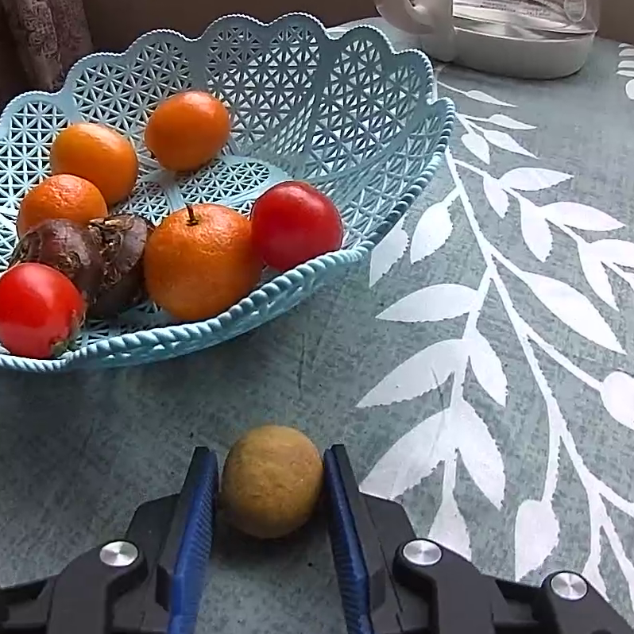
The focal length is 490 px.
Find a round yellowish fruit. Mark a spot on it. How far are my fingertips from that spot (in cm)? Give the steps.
Where the fingertips would meet: pixel (274, 471), depth ≈ 12.9 cm
Round yellowish fruit: pixel (272, 477), depth ≈ 10.8 cm
Ahead = object depth - fingertip depth = 10.8 - 12.9 = -2.1 cm
Right of the fingertips ≈ -0.1 cm
Down from the fingertips ≈ -0.5 cm
Total distance = sqrt(ahead^2 + right^2 + down^2) = sqrt((-2.1)^2 + (-0.1)^2 + (-0.5)^2) = 2.2 cm
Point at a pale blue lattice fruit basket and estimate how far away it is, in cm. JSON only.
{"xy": [346, 114], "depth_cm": 20.0}
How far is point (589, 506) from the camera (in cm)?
10.8
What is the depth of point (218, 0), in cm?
61.6
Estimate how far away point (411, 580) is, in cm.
7.3
